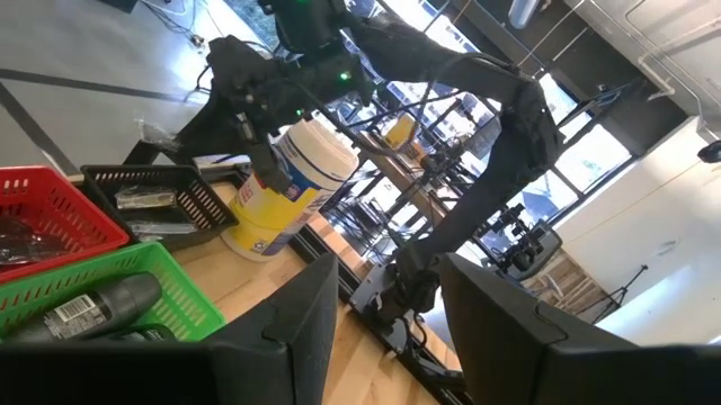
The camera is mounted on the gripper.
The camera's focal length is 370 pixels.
**To measure how far the dark grey tube at (97, 306) is from the gripper, holding the tape's zero end at the gripper, which way would the tape run as seen from the camera, left or right?**
left

**In a left-to-right mirrored copy of this picture, which half holds the part of the green tray at (185, 295): right or left?**
right

